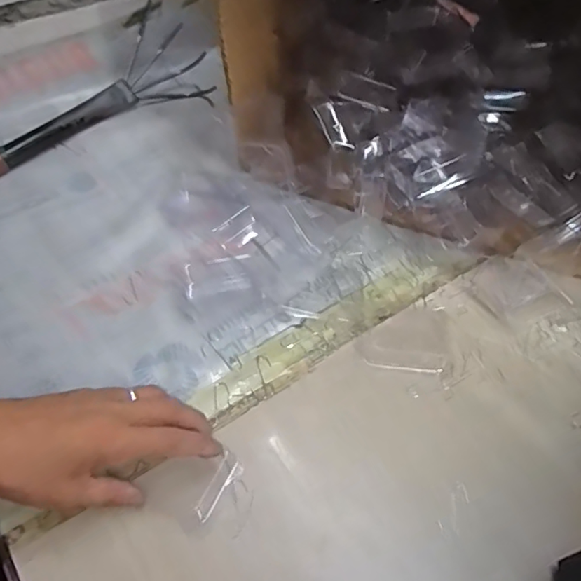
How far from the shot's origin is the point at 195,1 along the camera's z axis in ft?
2.228

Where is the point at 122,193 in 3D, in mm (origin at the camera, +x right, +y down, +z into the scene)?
(-184, -106, 570)

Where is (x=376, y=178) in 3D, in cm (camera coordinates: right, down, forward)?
(9.1, -11.8, 54.5)

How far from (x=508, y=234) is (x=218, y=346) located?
0.313 m

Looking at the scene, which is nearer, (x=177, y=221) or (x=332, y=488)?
(x=332, y=488)

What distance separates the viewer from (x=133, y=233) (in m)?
0.534

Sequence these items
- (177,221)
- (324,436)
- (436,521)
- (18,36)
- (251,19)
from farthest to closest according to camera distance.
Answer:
(18,36) > (177,221) > (251,19) > (324,436) > (436,521)

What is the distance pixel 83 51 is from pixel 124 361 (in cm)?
42.9

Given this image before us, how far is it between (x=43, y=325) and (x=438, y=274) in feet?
1.253

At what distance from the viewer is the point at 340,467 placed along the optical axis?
1.335 feet

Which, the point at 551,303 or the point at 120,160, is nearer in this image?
the point at 551,303

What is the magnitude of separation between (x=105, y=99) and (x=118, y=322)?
1.075ft

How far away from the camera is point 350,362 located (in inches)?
18.07

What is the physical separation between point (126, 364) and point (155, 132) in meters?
0.322

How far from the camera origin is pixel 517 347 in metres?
0.475

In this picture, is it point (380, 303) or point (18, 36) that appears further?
point (18, 36)

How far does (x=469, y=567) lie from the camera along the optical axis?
1.164 feet

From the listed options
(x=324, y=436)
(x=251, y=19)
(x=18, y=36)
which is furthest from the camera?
(x=18, y=36)

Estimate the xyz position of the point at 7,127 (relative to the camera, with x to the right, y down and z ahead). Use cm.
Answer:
(-35.6, -20.5, 65.8)

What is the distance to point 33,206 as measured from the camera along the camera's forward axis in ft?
1.815

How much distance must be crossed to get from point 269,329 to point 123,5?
18.15 inches

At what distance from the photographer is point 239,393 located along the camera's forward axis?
17.17 inches

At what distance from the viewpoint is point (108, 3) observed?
2.082ft
